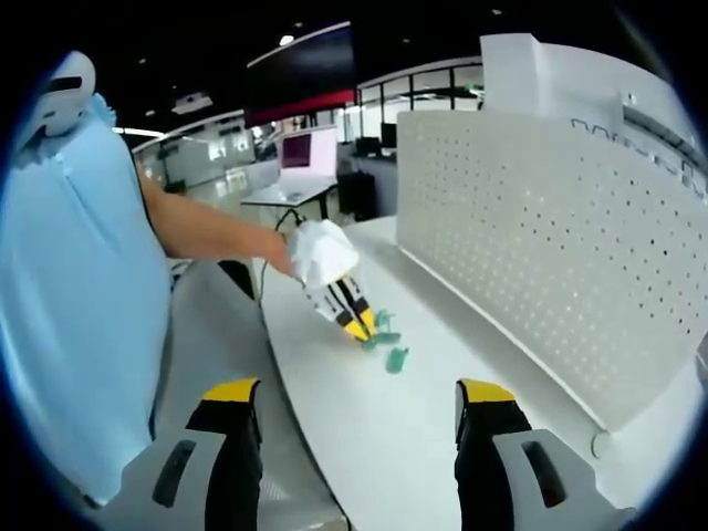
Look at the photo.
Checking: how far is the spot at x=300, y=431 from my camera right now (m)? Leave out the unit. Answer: 0.266
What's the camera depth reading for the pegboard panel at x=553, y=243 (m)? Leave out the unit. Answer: 0.246
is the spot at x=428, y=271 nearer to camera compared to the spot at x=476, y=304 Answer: nope
